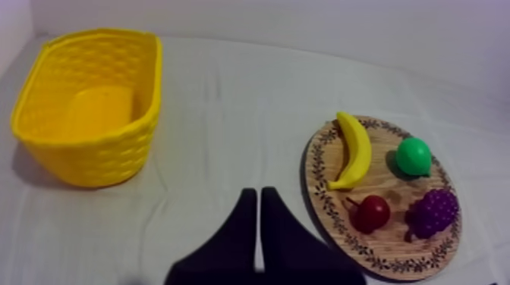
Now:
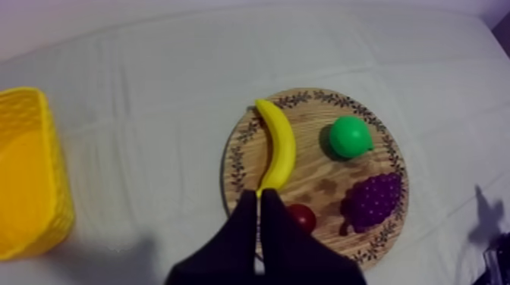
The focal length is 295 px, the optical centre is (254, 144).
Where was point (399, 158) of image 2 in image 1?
[451, 188]
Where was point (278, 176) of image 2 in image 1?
[355, 174]
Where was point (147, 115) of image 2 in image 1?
[236, 106]
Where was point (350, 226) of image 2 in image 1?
[413, 234]
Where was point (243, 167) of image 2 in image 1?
[323, 162]
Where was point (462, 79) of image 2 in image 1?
[499, 144]
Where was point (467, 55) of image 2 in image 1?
[503, 129]
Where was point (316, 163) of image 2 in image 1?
[384, 176]
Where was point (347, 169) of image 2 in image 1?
[410, 187]
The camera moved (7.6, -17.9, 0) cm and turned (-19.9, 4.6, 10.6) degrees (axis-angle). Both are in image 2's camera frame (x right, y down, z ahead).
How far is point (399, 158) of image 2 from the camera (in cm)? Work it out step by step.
In image 1: (451, 188)
Lens distortion: too large to triangulate
Depth: about 49.3 cm
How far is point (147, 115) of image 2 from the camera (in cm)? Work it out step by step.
In image 1: (236, 106)
Lens distortion: too large to triangulate
Depth: about 45.7 cm
